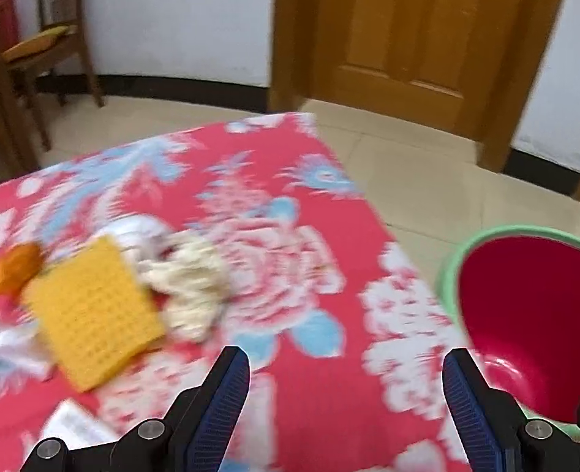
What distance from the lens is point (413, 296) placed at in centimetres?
27.2

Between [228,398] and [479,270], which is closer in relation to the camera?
[228,398]

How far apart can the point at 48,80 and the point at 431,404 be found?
2.418 meters

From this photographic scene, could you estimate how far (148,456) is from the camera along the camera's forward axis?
0.217ft

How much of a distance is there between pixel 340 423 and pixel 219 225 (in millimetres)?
192

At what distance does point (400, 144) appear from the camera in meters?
1.433

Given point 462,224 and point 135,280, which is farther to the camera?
point 462,224

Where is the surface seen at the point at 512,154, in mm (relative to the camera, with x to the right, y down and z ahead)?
(846, -329, 1257)

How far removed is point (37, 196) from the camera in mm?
360

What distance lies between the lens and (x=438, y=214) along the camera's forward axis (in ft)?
3.804

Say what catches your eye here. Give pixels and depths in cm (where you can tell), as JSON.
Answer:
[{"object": "crumpled cream wad", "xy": [190, 284], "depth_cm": 23.3}, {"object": "yellow waffle-textured sponge", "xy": [95, 312], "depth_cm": 21.7}, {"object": "orange scrap", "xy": [15, 269]}, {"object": "floral cloth", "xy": [297, 180], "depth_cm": 37.1}]

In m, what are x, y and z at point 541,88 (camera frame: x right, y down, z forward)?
(0.857, -0.541, 1.043)

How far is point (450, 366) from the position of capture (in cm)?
10.2

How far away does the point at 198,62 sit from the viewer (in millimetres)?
1522

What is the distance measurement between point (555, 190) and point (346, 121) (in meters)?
0.932

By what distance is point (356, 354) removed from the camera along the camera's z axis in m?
0.241

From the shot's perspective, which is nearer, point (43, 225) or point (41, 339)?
point (41, 339)
